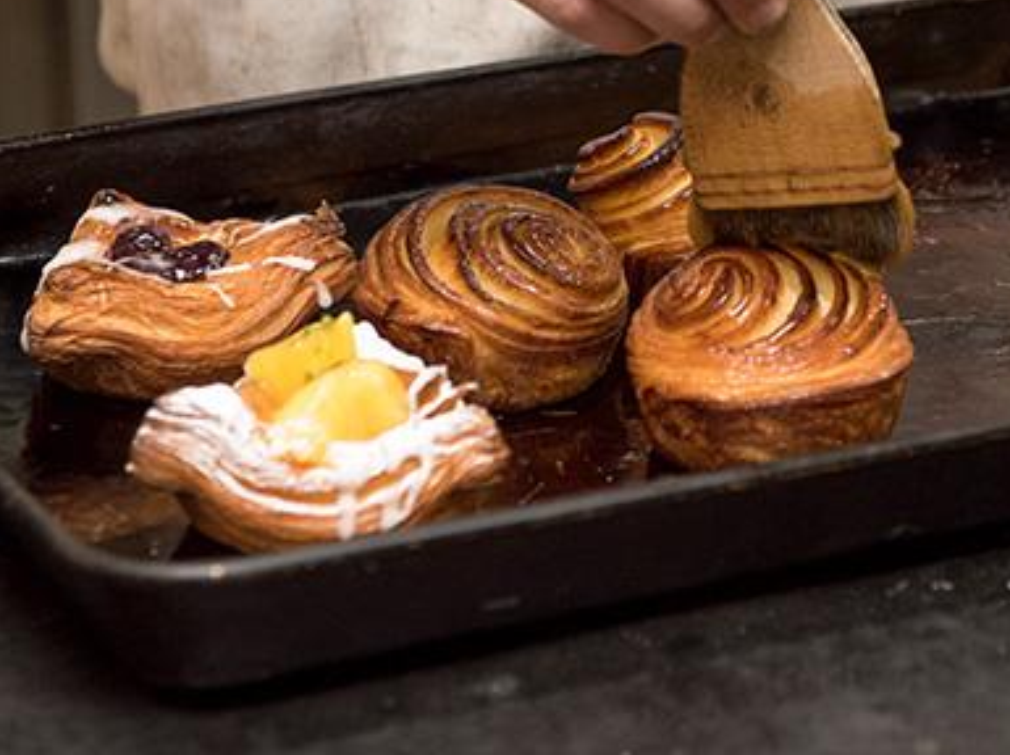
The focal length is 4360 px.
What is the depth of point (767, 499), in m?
1.187
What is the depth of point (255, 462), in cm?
121.0
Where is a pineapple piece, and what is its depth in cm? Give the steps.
Position in the image: (344, 407)
Endpoints: (284, 431), (405, 381)
Size in pixels = √((405 − 284)² + (431 − 381)²) = 131 px
Real size ≈ 3.7 cm
Distance from the camera = focal length × real size / size in pixels = 4360 × 3.7 / 131 = 123.1 cm
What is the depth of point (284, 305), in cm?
136.3
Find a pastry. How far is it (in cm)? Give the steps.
Position in the image: (316, 441)
Endpoints: (129, 462), (494, 423)
Size in pixels = √((494 − 129)² + (462 − 423)²) = 367 px
Real size ≈ 10.3 cm
Distance from the camera = focal length × real size / size in pixels = 4360 × 10.3 / 367 = 122.4 cm
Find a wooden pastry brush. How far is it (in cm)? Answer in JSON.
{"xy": [804, 66], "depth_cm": 130.2}
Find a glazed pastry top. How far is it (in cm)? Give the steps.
Position in the image: (767, 329)
Endpoints: (630, 331), (901, 326)
Size in pixels = √((901 − 630)² + (331 − 326)²) = 271 px
Real size ≈ 8.1 cm
Distance from the camera = focal length × real size / size in pixels = 4360 × 8.1 / 271 = 130.3 cm
